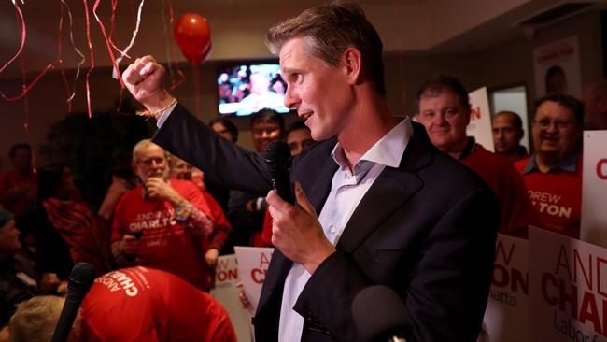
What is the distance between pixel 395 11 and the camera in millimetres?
7980

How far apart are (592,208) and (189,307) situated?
4.95 feet

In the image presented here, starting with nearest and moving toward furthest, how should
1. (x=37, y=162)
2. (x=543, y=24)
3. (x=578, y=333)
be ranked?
(x=578, y=333) → (x=543, y=24) → (x=37, y=162)

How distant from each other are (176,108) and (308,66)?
0.42m

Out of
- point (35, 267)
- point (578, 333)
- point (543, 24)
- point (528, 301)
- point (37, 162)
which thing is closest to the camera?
point (578, 333)

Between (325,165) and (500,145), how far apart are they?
136 inches

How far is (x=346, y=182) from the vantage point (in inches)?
50.1

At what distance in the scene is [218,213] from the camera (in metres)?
3.63

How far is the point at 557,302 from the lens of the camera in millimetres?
1796

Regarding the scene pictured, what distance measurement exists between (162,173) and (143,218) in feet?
1.05

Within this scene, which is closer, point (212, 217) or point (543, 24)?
point (212, 217)

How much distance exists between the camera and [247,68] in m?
8.38

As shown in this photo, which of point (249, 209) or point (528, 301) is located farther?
point (249, 209)

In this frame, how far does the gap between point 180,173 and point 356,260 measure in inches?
117

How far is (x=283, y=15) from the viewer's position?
764 cm

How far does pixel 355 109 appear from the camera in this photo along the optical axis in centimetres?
121

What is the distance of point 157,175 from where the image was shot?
11.2 ft

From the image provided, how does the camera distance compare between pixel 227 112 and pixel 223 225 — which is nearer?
pixel 223 225

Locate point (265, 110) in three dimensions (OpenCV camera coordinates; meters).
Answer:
(-0.25, -0.40, 3.73)

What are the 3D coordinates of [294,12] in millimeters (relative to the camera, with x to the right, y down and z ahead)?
(-122, -2177, 7691)

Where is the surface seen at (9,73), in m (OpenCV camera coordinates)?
(-3.90, -1.30, 7.42)

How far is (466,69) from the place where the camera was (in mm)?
9344

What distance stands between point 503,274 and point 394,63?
7.20 m
